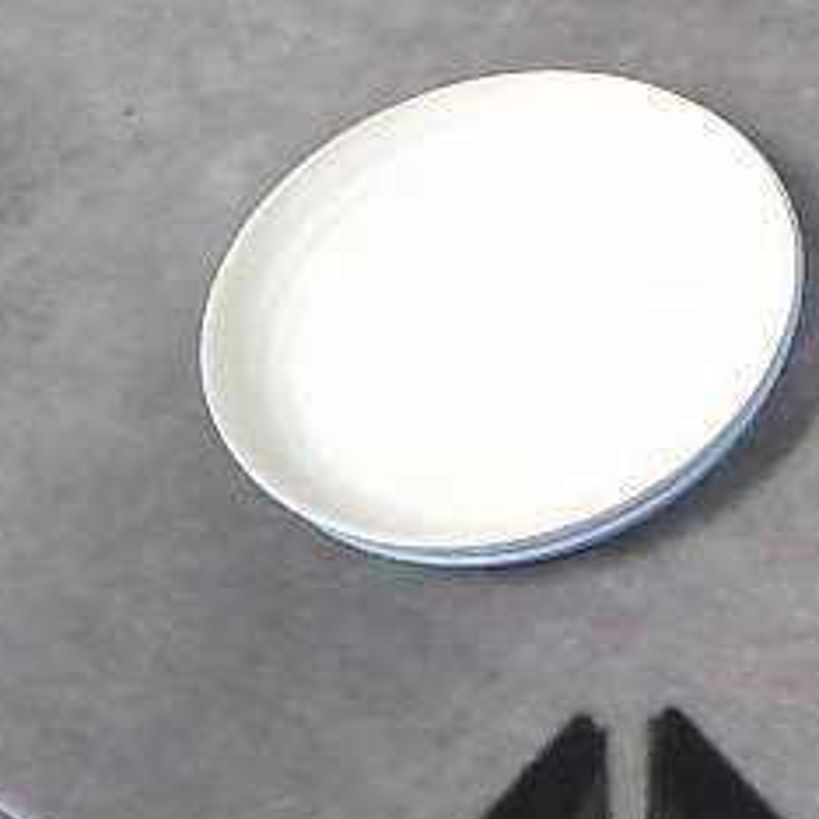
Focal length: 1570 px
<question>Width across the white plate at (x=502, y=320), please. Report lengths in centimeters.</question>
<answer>Around 20.3cm, I'd say.</answer>
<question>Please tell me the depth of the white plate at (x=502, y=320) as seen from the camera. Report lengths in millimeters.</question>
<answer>About 546mm from the camera.</answer>
